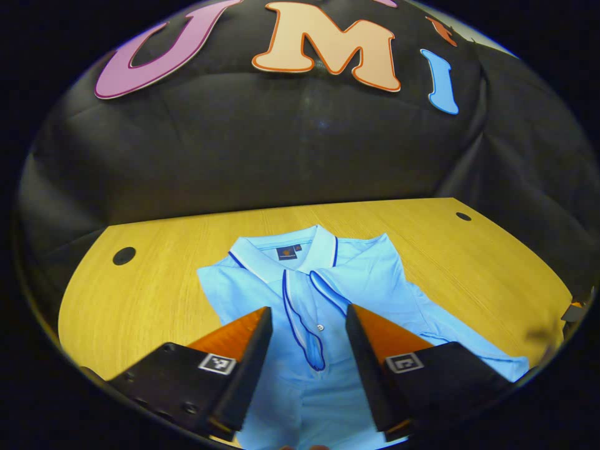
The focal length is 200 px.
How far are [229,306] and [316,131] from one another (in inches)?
13.82

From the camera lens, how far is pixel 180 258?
0.855 ft

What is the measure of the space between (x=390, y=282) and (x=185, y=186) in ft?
1.27

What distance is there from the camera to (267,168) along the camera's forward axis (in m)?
0.36

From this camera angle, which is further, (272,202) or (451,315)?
(272,202)

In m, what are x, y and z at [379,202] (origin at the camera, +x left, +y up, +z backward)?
(-0.193, 0.064, -0.457)

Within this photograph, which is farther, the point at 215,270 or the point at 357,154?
the point at 357,154

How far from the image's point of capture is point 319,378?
121mm

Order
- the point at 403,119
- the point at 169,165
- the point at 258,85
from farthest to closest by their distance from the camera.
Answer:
the point at 403,119, the point at 169,165, the point at 258,85

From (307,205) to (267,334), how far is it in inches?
13.46

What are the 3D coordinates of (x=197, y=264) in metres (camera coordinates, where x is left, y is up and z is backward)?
(0.147, -0.062, -0.256)

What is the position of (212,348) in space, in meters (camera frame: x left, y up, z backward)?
(0.048, -0.074, -0.080)

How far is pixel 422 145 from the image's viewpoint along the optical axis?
1.334 feet

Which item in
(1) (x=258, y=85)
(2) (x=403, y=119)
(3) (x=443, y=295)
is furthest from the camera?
(2) (x=403, y=119)

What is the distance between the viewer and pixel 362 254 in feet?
0.87

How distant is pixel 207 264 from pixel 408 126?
516mm

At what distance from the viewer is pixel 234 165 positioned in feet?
1.11

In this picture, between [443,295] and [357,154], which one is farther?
[357,154]

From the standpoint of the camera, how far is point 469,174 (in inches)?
18.17

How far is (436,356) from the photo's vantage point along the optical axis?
57 mm

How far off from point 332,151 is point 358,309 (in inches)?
13.28

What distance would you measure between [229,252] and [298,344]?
0.17 metres

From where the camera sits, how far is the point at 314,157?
0.37 m
